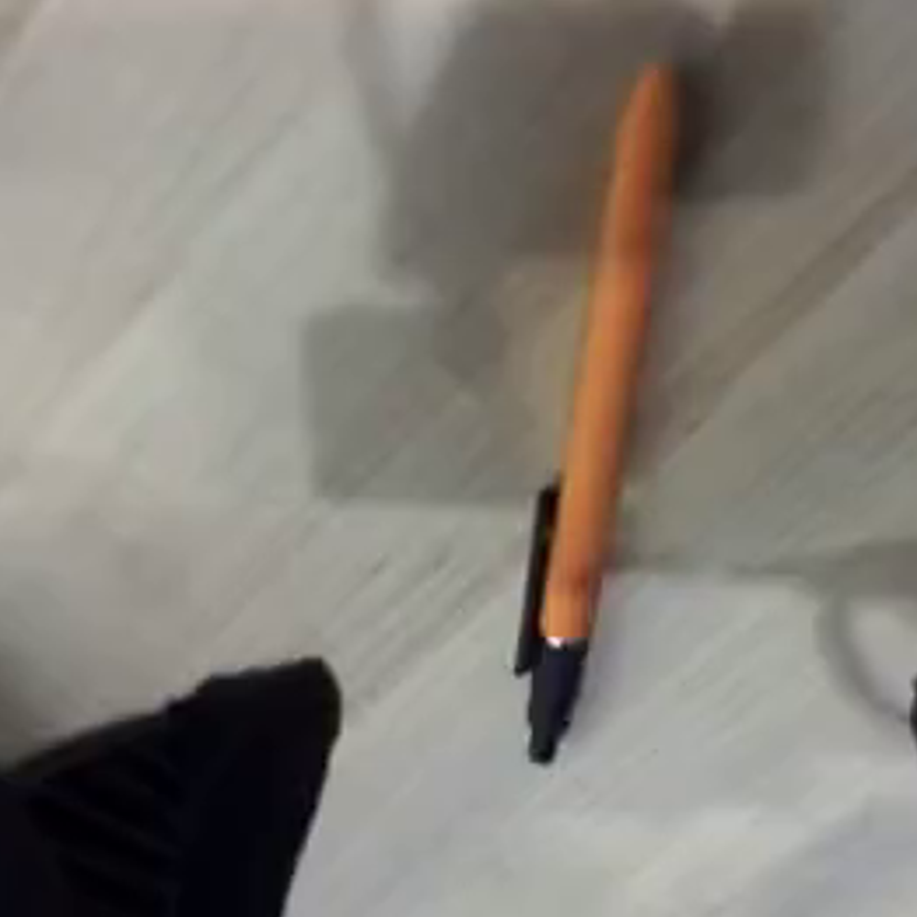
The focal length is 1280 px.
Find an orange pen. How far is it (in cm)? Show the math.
Pixel: (575, 519)
Opposite edges: (534, 757), (654, 67)
Apparent size = √((654 − 534)² + (757 − 67)²) = 700 px
Real size ≈ 14.4 cm
Distance = focal length × real size ÷ apparent size = 1280 × 14.4 ÷ 700 = 26.3 cm
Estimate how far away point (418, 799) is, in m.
0.30
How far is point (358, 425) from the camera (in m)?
0.26
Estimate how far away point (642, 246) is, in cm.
22.8
